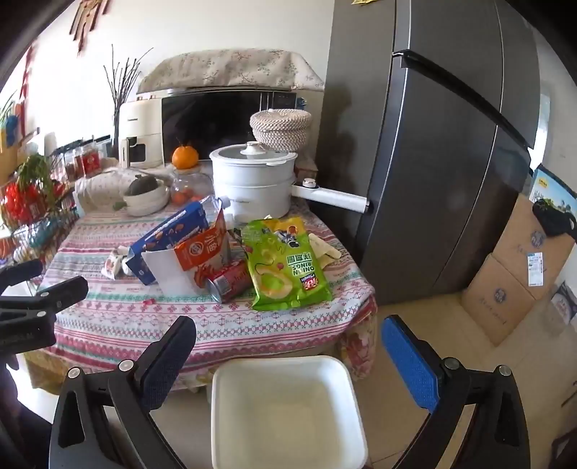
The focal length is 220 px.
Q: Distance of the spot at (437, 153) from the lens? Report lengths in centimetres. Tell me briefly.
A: About 43.0 centimeters.
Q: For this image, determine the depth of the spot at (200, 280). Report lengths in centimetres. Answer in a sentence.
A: The depth is 36.0 centimeters.
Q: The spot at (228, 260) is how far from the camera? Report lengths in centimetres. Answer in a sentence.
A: I'd say 40.2 centimeters.
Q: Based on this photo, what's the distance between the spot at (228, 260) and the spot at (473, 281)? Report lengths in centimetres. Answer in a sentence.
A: The distance is about 101.4 centimeters.
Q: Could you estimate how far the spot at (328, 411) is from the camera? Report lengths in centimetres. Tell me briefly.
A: About 35.6 centimeters.
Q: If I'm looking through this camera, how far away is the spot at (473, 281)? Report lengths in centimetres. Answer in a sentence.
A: The spot at (473, 281) sits about 74.8 centimeters away.
